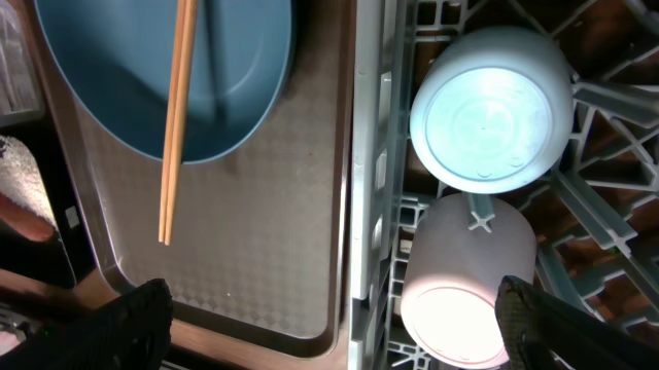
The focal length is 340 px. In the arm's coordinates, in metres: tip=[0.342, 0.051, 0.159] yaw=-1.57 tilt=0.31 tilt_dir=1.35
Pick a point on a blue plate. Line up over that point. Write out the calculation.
Blue plate: pixel (108, 35)
Spot straight below the gripper: (372, 205)
Error right in the image: about -0.237 m
Error up in the image: about 0.083 m
Image right, in the arm's axes = (cos(yaw), sin(yaw)) = (cos(-1.57), sin(-1.57)) = (0.001, -1.000)
Image up, in the arm's axes = (-sin(yaw), cos(yaw)) = (1.000, 0.001)
Move = error right * image right + error up * image up = -0.237 * (0.001, -1.000) + 0.083 * (1.000, 0.001) = (0.083, 0.237) m
Goal = tip + move = (0.342, 0.051) + (0.083, 0.237) = (0.425, 0.288) m
Distance to move = sqrt(0.083^2 + 0.237^2) = 0.251 m
Already lined up (within 0.02 m)? 0.251 >= 0.02, so no
